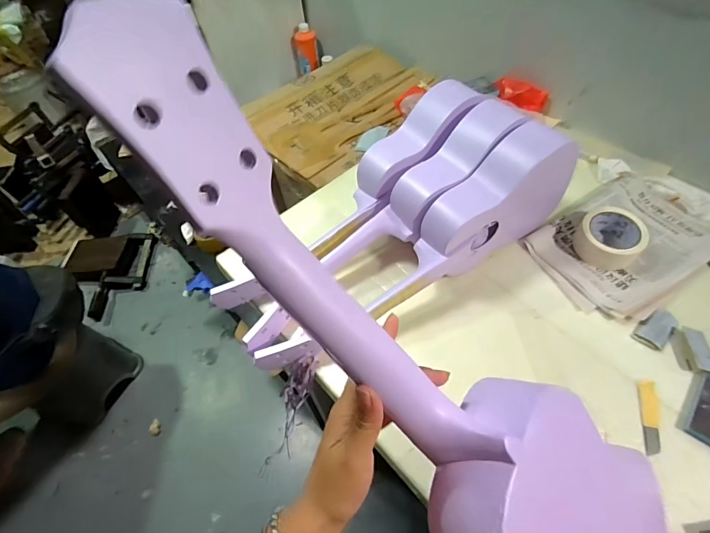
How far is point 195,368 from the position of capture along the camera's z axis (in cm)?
139.5

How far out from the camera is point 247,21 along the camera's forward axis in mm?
1223

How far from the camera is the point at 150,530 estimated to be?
1144 mm

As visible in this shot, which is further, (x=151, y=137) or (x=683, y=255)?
(x=683, y=255)

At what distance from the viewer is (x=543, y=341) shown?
0.617 meters

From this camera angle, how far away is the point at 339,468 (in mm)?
263

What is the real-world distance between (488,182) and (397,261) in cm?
21.1

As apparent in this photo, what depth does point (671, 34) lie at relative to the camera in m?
0.754

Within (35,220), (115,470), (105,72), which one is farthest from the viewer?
(35,220)

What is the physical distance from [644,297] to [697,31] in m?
0.510

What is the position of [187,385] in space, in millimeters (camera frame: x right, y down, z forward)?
(-576, 410, 1367)

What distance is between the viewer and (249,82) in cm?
132.8

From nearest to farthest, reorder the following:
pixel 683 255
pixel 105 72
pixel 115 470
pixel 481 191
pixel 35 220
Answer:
pixel 105 72 → pixel 481 191 → pixel 683 255 → pixel 115 470 → pixel 35 220

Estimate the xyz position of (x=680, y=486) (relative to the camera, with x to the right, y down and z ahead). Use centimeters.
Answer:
(39.9, 26.9, 48.5)

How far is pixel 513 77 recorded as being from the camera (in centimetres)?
90.7

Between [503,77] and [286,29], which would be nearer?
[503,77]

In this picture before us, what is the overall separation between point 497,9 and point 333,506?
991 millimetres

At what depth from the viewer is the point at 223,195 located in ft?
0.652

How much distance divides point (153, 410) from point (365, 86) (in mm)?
1224

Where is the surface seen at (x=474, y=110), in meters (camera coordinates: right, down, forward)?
(0.194, -0.253, 0.644)

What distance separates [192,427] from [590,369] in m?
1.190

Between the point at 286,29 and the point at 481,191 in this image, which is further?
the point at 286,29

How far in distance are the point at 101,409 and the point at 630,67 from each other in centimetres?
171.2
